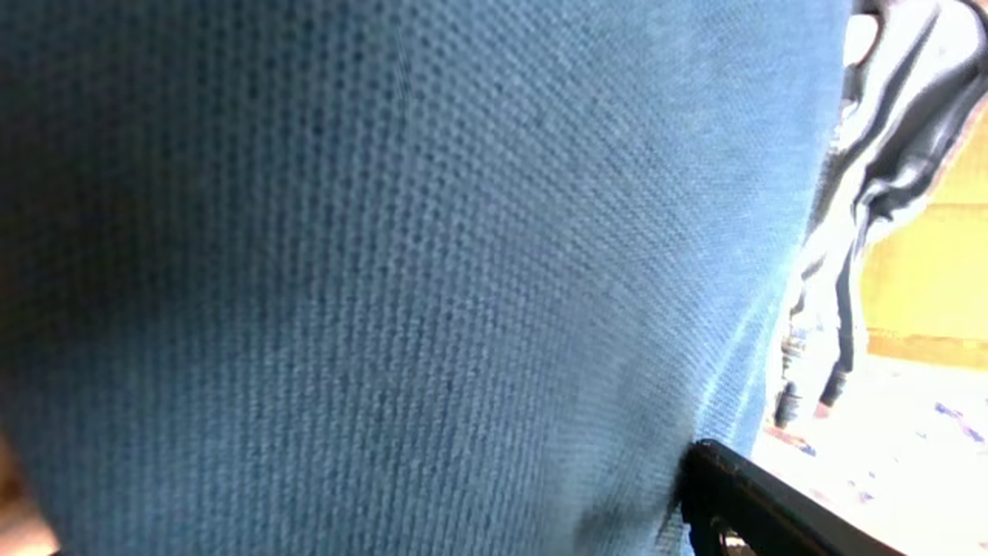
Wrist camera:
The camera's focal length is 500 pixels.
Straight-line range from the fingertips to the blue fabric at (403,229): two inches.
